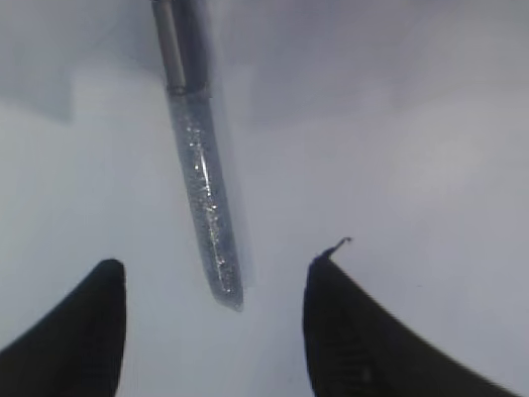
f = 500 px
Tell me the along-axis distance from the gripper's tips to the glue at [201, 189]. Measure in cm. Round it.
7
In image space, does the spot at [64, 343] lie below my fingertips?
yes
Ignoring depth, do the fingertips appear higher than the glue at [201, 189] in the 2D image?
no
